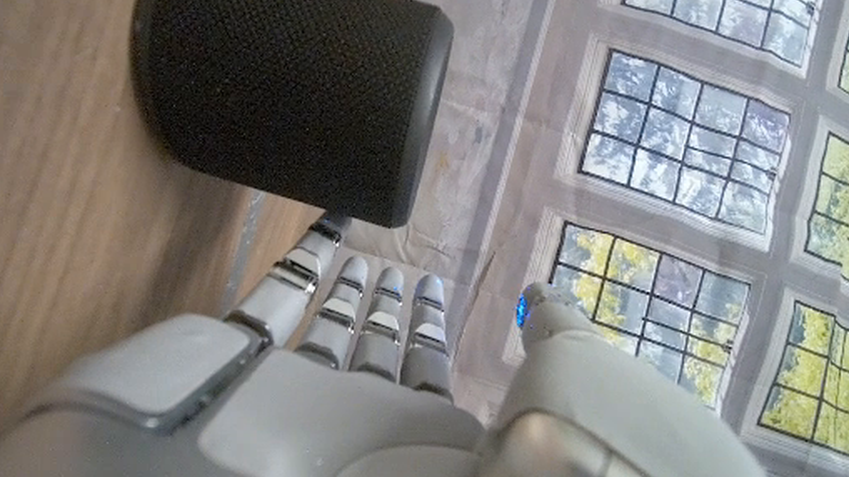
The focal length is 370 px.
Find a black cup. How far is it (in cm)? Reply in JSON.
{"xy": [294, 85], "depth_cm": 12.5}
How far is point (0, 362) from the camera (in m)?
0.10
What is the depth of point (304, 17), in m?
0.12
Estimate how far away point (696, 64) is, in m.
0.50
